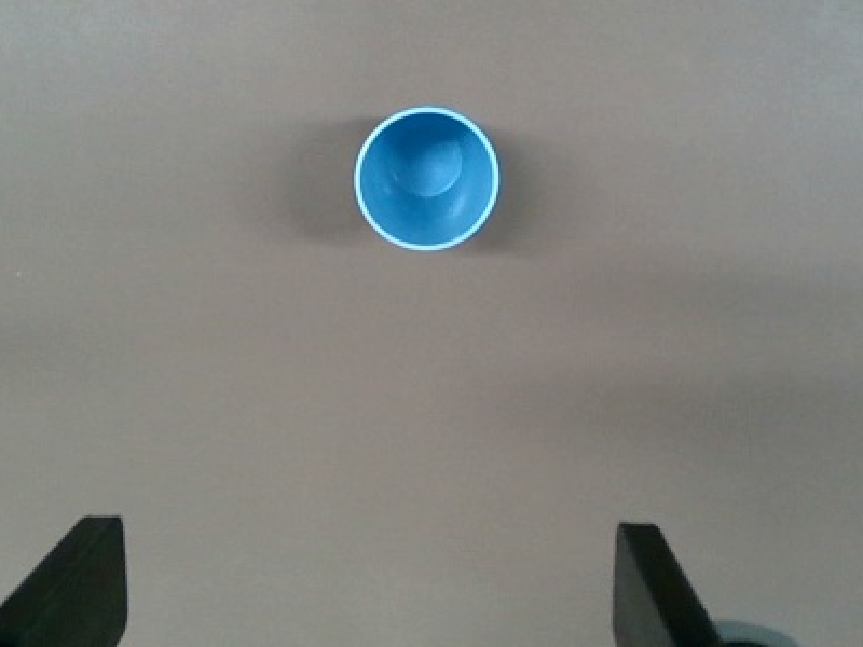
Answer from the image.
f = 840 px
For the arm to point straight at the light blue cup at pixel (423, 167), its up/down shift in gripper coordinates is 6 centimetres up.
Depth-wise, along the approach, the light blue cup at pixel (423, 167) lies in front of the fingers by 40 centimetres.
